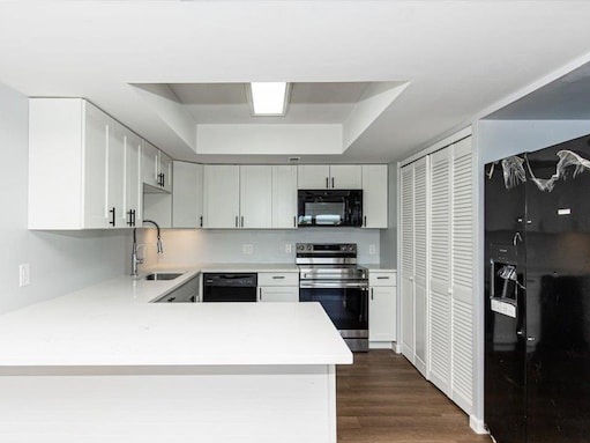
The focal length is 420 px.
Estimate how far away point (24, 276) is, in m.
2.213
